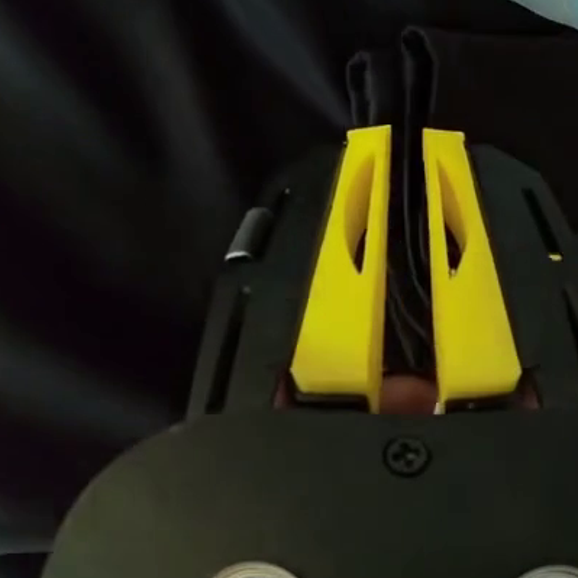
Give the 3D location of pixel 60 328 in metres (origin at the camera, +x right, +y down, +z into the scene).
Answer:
(-0.103, 0.024, 0.178)

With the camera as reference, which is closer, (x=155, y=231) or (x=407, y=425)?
(x=407, y=425)

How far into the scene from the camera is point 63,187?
0.550 ft

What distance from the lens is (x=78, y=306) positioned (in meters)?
0.180

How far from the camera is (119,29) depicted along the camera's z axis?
0.155 metres

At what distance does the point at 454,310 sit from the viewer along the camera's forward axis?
0.241 feet

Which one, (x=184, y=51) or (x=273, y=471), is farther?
(x=184, y=51)

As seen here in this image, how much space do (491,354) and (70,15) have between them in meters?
0.202

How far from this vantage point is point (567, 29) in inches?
9.72

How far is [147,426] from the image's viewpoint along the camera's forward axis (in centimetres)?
19.9

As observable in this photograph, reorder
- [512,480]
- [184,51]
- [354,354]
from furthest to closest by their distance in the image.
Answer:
[184,51] → [354,354] → [512,480]

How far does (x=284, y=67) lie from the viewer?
18.8 centimetres

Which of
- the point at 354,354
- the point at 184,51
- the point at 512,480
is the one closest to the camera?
the point at 512,480

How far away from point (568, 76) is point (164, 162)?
31.2 cm

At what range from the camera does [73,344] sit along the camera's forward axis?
0.182 metres

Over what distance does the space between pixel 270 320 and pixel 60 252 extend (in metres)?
0.136

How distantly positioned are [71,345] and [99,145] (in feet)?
0.291

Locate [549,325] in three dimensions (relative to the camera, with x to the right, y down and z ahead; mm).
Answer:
(47, 10, 66)

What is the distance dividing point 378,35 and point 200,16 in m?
0.100

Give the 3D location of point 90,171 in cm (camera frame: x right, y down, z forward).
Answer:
(-9.0, -4.4, 17.1)

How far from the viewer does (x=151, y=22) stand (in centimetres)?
15.8

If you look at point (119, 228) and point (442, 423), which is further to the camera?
point (119, 228)

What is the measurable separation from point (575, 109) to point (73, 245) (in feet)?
1.184
